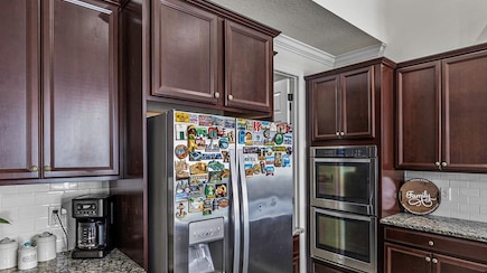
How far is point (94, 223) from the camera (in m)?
1.849
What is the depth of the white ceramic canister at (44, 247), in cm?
177.9
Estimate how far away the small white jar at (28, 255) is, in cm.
165.8
